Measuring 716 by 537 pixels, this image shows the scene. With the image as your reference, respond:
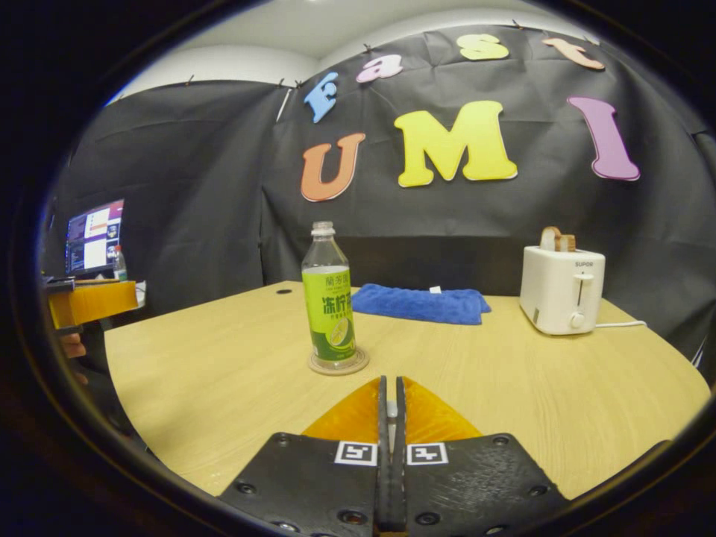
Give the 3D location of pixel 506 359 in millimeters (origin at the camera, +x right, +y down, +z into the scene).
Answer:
(202, 140, 271)

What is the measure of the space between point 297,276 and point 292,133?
947 millimetres

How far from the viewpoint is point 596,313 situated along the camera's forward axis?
27.8 centimetres

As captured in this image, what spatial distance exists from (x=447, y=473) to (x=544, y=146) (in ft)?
2.591

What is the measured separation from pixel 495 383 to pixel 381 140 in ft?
3.073

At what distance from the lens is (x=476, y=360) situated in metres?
0.284

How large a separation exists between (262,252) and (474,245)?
1158mm

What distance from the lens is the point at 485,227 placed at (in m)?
0.622

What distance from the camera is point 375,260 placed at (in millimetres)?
884

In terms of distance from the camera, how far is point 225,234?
1184 mm

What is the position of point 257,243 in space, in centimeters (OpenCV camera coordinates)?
(-59.2, -17.7, 135.8)

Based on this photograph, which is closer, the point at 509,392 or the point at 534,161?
the point at 509,392

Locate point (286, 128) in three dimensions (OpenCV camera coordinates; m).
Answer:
(-0.480, -0.998, 1.260)

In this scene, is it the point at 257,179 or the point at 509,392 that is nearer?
the point at 509,392

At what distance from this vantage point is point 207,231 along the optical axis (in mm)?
1094

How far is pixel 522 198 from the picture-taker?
53.9cm

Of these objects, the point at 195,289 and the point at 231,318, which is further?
the point at 195,289

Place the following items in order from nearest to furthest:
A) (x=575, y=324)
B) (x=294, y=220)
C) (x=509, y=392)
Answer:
(x=509, y=392), (x=575, y=324), (x=294, y=220)

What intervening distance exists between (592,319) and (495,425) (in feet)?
1.086

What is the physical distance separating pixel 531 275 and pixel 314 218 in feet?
2.980

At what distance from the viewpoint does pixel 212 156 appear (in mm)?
1059

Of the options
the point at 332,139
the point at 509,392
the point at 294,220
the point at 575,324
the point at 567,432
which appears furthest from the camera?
the point at 294,220

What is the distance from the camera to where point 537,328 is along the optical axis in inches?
13.98
